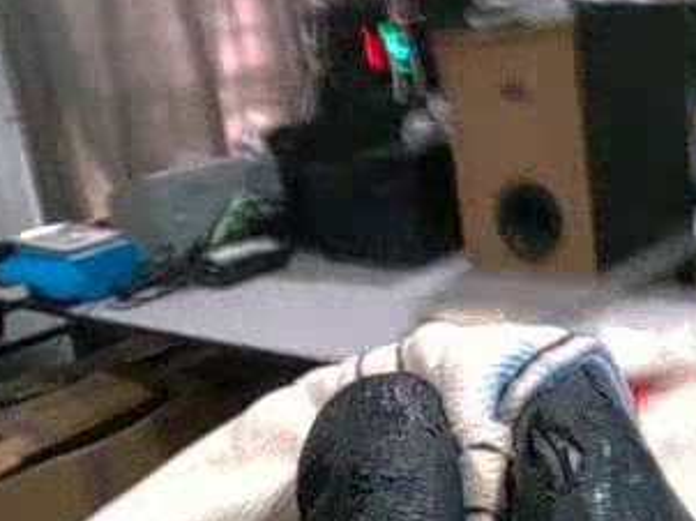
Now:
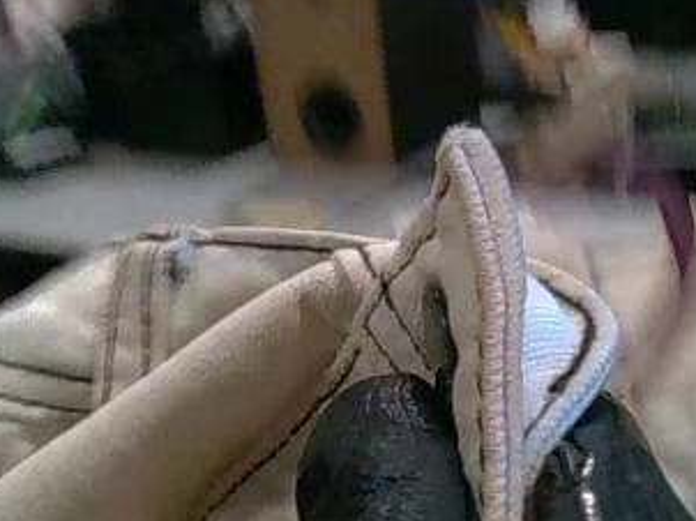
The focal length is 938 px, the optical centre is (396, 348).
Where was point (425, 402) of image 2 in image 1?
on the gripper
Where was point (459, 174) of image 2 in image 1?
moved
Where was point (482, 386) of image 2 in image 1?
moved
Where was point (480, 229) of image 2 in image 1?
moved
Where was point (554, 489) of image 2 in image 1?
on the gripper
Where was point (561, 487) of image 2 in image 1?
on the gripper
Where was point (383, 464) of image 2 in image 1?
on the gripper
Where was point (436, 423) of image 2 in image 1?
on the gripper
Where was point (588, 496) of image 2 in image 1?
on the gripper
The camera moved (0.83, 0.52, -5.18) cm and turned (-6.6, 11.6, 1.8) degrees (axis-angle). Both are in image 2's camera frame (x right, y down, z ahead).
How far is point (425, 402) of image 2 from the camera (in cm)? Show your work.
Match in image 1: it moves with the camera, so can't triangulate
Depth ≈ 7.6 cm
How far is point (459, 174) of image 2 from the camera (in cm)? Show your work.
Match in image 1: it moved, so can't triangulate
Depth ≈ 8.8 cm
